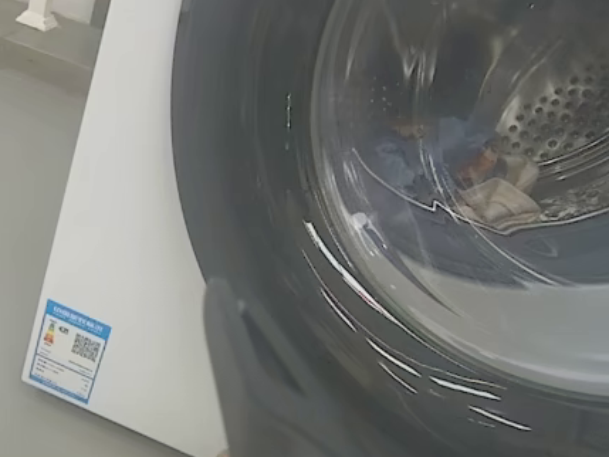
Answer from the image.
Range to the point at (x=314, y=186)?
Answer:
0.514 m or so.
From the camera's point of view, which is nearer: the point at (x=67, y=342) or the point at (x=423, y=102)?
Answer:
Should be the point at (x=423, y=102).
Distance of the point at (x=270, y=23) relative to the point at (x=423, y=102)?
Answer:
roughly 0.127 m
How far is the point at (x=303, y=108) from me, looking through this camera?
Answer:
About 0.486 m from the camera.
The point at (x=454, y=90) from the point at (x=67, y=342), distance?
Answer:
roughly 0.395 m
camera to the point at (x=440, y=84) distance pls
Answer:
It's about 0.513 m away.
